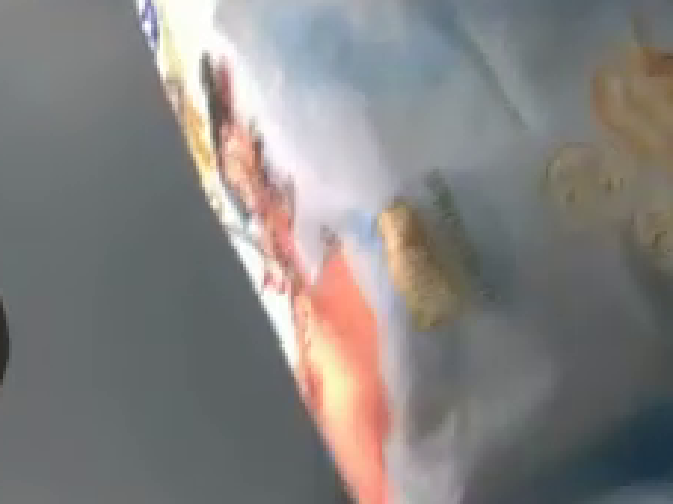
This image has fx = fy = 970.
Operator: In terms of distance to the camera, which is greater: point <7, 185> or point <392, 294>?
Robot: Point <7, 185>
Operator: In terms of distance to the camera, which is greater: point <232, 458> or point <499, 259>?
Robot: Point <232, 458>
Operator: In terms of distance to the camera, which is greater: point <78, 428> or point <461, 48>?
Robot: Point <78, 428>
